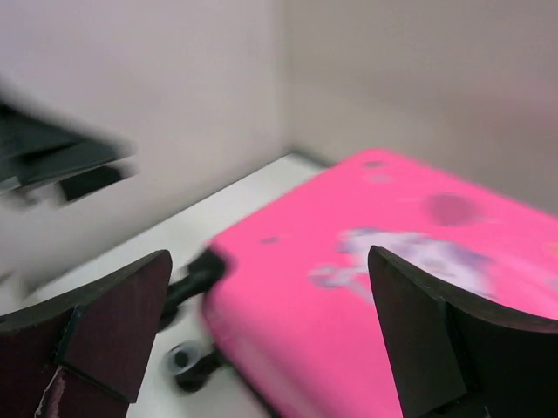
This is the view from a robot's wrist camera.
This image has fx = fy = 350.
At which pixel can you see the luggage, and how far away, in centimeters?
<305, 305>, 35 centimeters
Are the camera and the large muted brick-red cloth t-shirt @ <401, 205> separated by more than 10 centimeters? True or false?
This photo doesn't show any large muted brick-red cloth t-shirt.
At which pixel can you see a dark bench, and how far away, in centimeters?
I can't find the dark bench in this picture.
